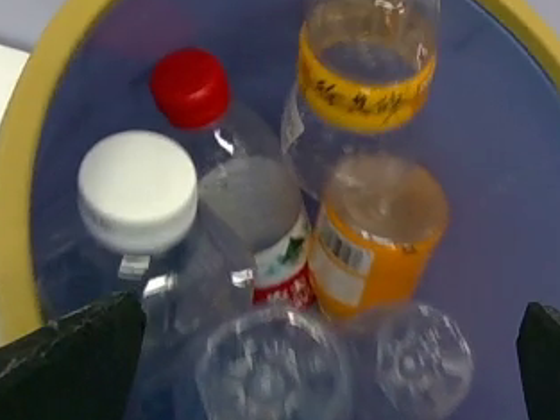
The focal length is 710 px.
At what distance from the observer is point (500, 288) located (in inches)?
12.82

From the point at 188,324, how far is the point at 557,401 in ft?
0.535

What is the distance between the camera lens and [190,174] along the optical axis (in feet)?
0.830

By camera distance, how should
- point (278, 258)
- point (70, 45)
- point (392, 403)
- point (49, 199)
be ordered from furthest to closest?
point (278, 258), point (392, 403), point (49, 199), point (70, 45)

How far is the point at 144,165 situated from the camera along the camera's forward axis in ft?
0.822

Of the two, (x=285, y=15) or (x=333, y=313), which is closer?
(x=285, y=15)

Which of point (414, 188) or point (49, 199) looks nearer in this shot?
point (49, 199)

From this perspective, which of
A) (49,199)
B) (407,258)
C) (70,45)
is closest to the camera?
(70,45)

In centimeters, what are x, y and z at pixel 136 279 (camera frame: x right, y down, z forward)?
(-5.0, 2.5, 25.5)

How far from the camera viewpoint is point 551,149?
0.300m

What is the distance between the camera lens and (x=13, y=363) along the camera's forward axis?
106mm

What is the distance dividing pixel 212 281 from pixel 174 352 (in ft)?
0.096

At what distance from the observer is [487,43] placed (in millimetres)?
294

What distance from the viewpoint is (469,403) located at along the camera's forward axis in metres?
0.313

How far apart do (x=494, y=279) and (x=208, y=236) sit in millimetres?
145

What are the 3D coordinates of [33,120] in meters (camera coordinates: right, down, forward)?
(-0.064, -0.023, 0.191)

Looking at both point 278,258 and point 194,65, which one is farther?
point 278,258

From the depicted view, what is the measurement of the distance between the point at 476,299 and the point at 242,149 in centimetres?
13.6

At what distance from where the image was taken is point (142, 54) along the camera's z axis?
272mm

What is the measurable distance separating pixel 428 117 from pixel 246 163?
0.091 meters

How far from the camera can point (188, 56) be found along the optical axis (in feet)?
0.957

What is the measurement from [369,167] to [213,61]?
9.6 cm

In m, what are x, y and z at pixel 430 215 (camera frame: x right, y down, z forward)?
(0.074, 0.003, 0.339)
